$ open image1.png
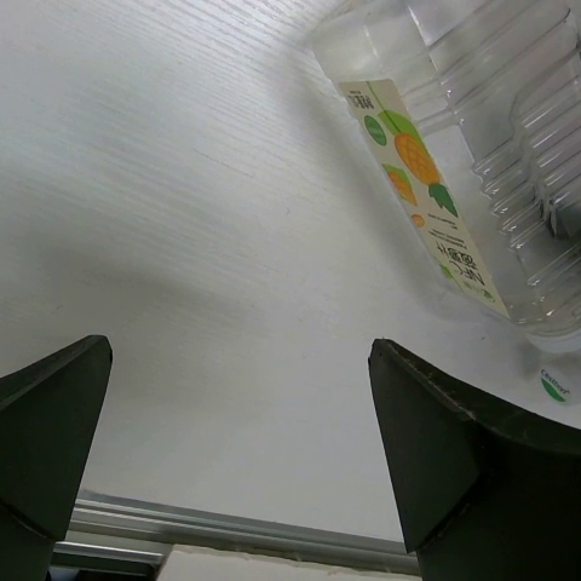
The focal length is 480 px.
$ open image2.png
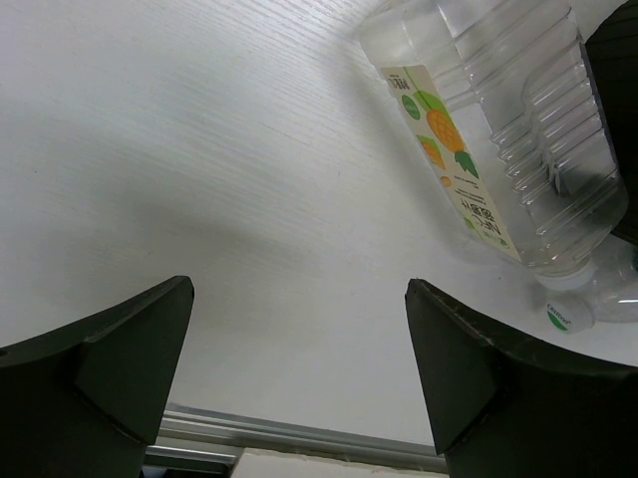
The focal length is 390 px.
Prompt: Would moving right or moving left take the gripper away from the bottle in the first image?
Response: Left.

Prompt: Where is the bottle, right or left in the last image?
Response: Right.

